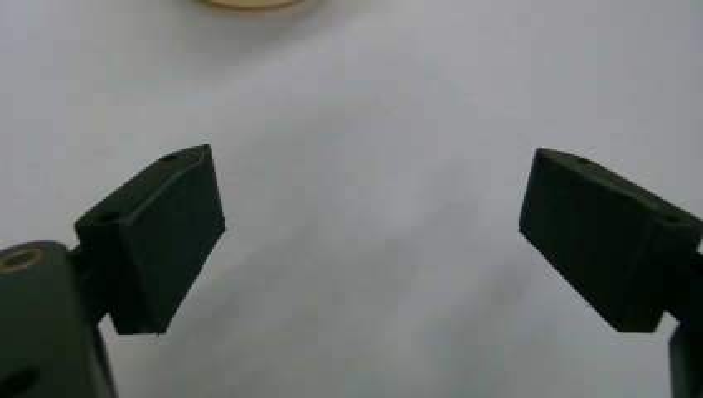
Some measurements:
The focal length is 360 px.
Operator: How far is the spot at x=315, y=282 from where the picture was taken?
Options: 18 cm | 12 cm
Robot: 12 cm
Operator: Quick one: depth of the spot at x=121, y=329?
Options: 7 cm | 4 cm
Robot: 7 cm
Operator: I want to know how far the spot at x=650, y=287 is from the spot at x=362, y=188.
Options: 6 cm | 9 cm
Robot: 9 cm
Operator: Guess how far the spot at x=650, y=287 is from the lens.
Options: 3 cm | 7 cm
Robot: 7 cm
